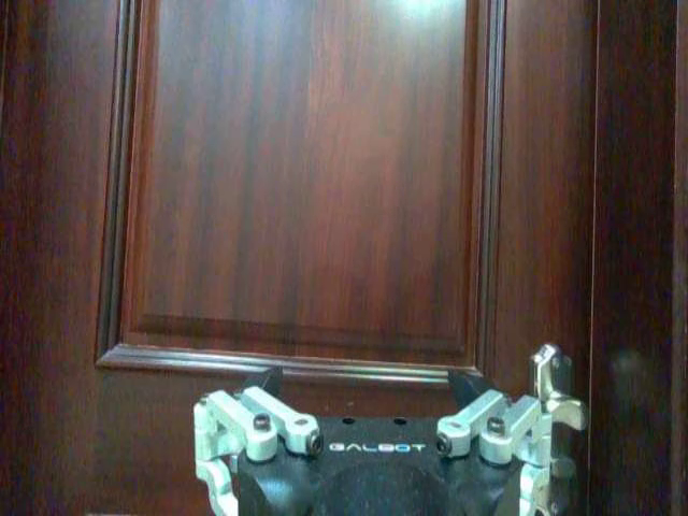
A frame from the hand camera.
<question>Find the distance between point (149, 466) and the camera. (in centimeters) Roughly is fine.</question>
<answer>41 cm or so.</answer>
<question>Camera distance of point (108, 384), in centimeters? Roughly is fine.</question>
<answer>It's about 41 cm away.</answer>
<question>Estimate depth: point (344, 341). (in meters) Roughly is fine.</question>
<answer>The camera is 0.43 m from point (344, 341).</answer>
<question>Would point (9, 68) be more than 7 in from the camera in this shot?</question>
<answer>Yes</answer>
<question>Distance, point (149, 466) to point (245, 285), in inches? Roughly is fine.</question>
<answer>Roughly 8 in.</answer>
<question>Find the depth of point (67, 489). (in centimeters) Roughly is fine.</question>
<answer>That's 41 cm.</answer>
